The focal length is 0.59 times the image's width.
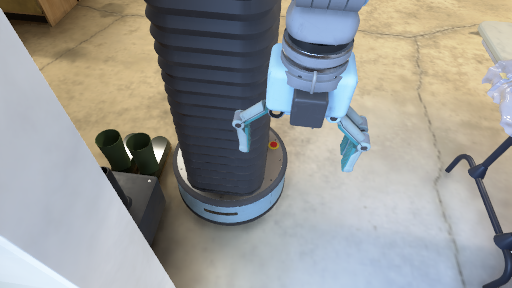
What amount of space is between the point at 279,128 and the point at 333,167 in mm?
382

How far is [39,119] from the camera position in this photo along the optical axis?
1.013 feet

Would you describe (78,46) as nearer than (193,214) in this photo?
No

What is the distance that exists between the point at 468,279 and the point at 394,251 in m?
0.30

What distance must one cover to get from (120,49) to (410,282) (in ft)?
7.40

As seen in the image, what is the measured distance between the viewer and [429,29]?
2530 millimetres

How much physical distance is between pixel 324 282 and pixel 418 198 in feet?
2.14

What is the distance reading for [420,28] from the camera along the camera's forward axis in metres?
2.54

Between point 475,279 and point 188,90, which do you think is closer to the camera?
point 188,90

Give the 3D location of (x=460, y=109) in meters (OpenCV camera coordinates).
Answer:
(1.279, -0.216, 1.935)

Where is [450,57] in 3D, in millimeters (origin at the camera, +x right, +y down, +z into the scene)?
(1439, -640, 2288)

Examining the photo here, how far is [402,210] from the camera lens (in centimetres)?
147.6

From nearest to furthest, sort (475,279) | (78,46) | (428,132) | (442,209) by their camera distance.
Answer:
(475,279) → (442,209) → (428,132) → (78,46)

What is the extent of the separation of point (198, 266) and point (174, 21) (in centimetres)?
98.7

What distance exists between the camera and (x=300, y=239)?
4.498 ft

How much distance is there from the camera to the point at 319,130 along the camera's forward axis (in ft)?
5.87

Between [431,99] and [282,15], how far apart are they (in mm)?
1353

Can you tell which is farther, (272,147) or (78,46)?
(78,46)

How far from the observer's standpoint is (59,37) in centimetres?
230.4

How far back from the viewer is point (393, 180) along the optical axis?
1.58 m

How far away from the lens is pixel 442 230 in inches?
55.81

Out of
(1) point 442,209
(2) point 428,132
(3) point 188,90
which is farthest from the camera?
(2) point 428,132

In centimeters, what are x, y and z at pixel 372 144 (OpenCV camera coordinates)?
(65.3, 0.3, 173.2)
